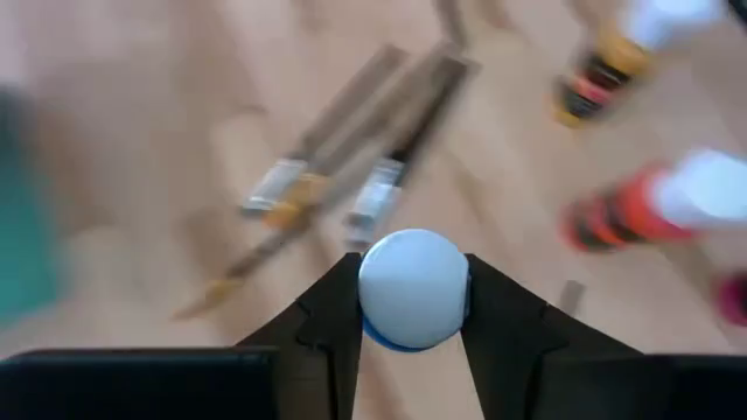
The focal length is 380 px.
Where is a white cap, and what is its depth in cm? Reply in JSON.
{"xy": [698, 194], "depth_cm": 14.0}
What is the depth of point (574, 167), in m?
0.246
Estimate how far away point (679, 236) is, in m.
0.163
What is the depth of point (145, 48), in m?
0.279
